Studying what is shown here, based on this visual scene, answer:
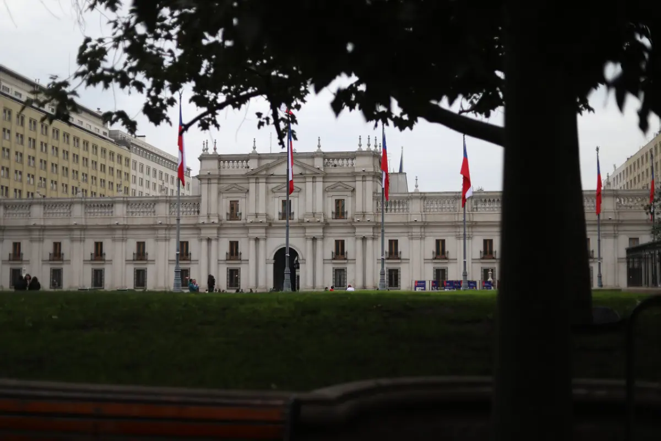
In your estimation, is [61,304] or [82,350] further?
[61,304]

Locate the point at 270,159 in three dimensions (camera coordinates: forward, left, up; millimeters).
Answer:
(62438, 5490, 5591)

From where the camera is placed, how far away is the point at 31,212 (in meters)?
64.8

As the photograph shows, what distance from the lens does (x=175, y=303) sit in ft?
34.7

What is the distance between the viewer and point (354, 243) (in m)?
60.4

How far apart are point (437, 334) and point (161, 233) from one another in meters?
57.4

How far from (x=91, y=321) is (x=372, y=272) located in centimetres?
5188

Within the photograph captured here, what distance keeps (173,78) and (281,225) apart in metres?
50.8

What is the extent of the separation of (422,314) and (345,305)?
150 centimetres

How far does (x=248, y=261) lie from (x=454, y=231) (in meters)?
18.5

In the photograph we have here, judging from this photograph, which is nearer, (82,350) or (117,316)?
(82,350)

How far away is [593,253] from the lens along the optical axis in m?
56.8

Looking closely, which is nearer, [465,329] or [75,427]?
[75,427]

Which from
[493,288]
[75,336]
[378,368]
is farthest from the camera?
[493,288]

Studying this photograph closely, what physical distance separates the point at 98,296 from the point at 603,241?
52.2m

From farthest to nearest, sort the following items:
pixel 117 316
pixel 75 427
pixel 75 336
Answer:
1. pixel 117 316
2. pixel 75 336
3. pixel 75 427

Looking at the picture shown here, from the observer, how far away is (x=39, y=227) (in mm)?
63938

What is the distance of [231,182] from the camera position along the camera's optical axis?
206 feet

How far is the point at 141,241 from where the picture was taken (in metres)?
62.9

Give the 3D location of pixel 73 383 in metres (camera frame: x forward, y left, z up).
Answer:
(5.00, 1.89, -1.20)

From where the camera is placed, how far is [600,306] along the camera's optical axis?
966cm

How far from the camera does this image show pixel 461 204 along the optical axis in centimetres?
5800

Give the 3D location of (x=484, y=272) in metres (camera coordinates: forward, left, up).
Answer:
(57.84, -13.10, -4.38)
